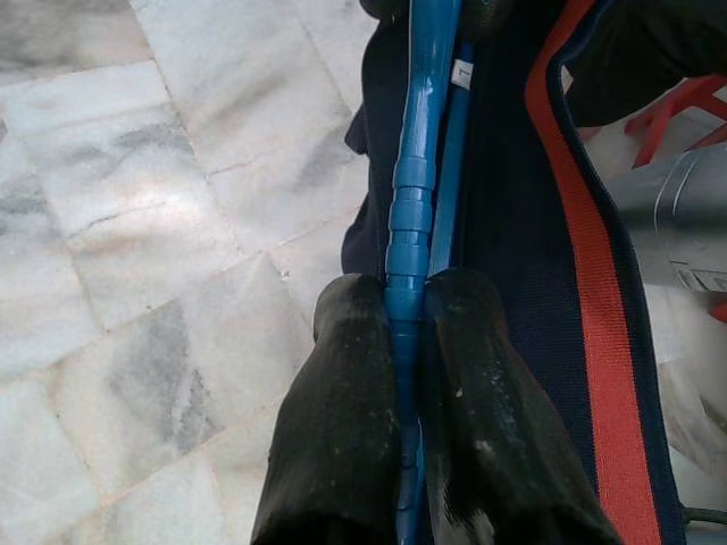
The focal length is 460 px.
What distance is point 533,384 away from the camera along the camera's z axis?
6.5 centimetres

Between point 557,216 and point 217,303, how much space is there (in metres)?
0.772

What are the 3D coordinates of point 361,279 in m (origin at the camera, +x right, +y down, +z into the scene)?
(-0.001, 0.001, 0.093)

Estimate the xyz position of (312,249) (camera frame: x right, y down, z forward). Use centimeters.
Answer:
(-9.9, -4.8, 85.7)

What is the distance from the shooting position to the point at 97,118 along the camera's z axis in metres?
0.902

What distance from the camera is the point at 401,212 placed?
100mm

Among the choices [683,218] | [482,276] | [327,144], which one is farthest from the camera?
[327,144]

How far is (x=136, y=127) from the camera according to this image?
35.47 inches

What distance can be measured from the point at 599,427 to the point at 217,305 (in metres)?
0.782

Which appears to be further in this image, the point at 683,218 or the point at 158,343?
the point at 158,343

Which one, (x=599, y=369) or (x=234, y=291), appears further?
(x=234, y=291)

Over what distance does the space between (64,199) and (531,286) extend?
97.0 centimetres

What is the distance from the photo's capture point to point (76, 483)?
72.0 centimetres

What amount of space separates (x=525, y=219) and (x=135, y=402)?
2.647ft

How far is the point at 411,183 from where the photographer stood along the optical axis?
101 mm

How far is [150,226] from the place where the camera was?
2.780 ft

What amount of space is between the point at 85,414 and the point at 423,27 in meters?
0.855

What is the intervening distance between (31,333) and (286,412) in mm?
918

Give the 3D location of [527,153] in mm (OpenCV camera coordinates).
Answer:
(43, -32, 120)

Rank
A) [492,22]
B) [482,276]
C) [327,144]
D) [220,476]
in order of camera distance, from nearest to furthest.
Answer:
[482,276] < [492,22] < [220,476] < [327,144]

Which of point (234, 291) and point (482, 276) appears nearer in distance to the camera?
point (482, 276)

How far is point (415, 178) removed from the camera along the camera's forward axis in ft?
0.330

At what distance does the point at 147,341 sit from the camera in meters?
0.790
